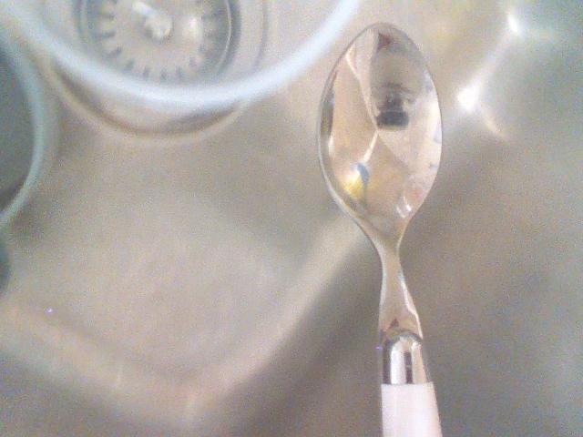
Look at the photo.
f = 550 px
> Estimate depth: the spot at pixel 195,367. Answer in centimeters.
31.5
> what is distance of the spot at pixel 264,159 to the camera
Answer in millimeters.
294
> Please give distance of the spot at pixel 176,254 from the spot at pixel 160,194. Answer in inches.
1.3
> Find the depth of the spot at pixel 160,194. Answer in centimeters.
28.8
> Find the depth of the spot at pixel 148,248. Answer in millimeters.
293
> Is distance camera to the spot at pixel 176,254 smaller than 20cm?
no
